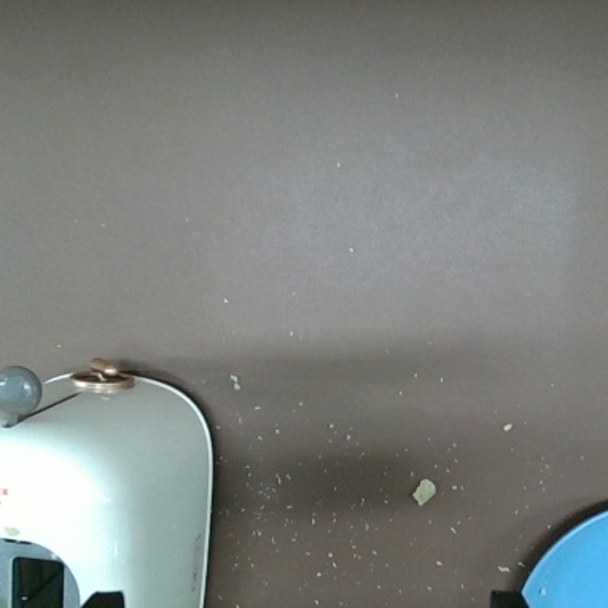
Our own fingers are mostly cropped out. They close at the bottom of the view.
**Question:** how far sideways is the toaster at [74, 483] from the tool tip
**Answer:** Left by 0.118 meters.

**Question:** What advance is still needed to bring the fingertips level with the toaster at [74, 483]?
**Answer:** ~0.121 meters.

